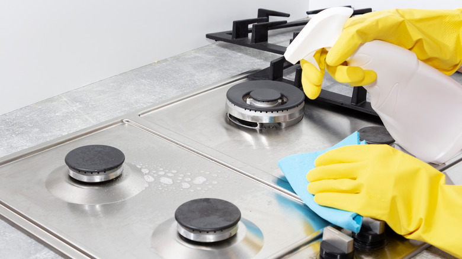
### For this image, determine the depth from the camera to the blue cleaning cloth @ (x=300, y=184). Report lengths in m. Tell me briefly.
It's about 1.027 m away.

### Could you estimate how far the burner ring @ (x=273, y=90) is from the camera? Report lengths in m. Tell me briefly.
It's about 1.262 m away.

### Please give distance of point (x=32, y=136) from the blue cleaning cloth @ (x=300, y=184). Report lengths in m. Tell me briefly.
approx 0.421 m

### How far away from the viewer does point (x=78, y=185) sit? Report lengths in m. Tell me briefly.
Depth: 1.042 m.

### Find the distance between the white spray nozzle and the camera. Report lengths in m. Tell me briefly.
1.065 m.

